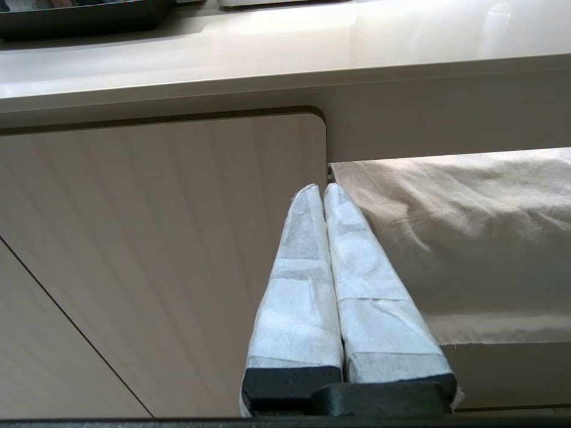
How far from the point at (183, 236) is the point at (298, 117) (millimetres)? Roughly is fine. 210 mm
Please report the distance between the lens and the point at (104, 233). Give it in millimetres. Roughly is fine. 472 mm
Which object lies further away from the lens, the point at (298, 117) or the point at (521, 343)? the point at (521, 343)
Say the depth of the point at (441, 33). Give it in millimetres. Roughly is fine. 395 mm
